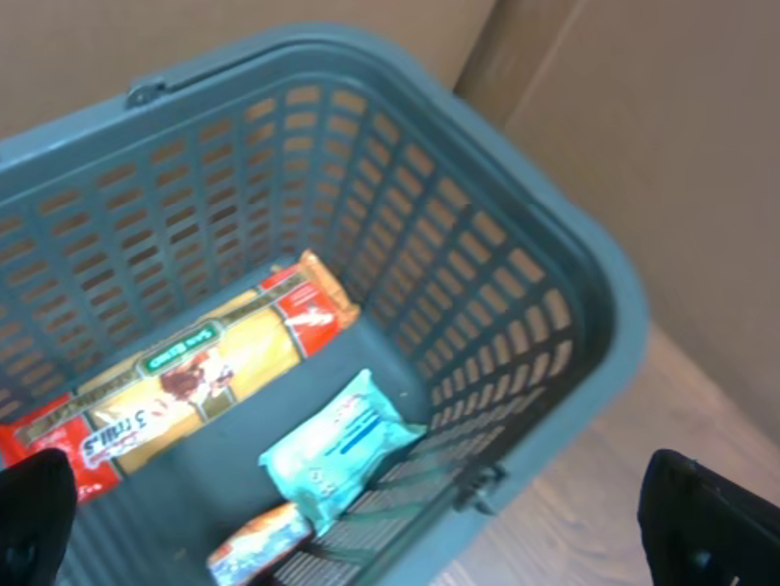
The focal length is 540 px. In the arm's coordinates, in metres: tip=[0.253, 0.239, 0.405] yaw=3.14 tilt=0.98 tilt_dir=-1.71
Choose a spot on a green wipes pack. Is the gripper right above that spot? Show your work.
Green wipes pack: pixel (323, 461)
Going straight down, the gripper lands at: (252, 561)
Gap right in the picture ≈ 0.054 m
Gap up in the picture ≈ 0.078 m
Picture right, in the arm's axes = (cos(yaw), sin(yaw)) = (cos(3.14), sin(3.14)) = (-1.000, 0.002)
Picture up, in the arm's axes = (-sin(yaw), cos(yaw)) = (-0.002, -1.000)
Move = gap right × picture right + gap up × picture up = 0.054 × (-1.000, 0.002) + 0.078 × (-0.002, -1.000) = (-0.054, -0.078) m
New position = tip + move = (0.253, 0.239) + (-0.054, -0.078) = (0.199, 0.161) m
Distance to move = √((-0.054)² + (-0.078)²) = 0.095 m
Lined up (within 0.02 m)? 0.095 ≥ 0.02, so no
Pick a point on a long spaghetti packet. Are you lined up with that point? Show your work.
Long spaghetti packet: pixel (167, 390)
Going straight down, the gripper lands at: (252, 561)
Gap right in the picture ≈ -0.081 m
Gap up in the picture ≈ 0.128 m
Picture right, in the arm's axes = (cos(yaw), sin(yaw)) = (cos(3.14), sin(3.14)) = (-1.000, 0.002)
Picture up, in the arm's axes = (-sin(yaw), cos(yaw)) = (-0.002, -1.000)
Move = gap right × picture right + gap up × picture up = -0.081 × (-1.000, 0.002) + 0.128 × (-0.002, -1.000) = (0.081, -0.128) m
New position = tip + move = (0.253, 0.239) + (0.081, -0.128) = (0.334, 0.111) m
Distance to move = √(0.081² + (-0.128)²) = 0.151 m
Lined up (within 0.02 m)? 0.151 ≥ 0.02, so no
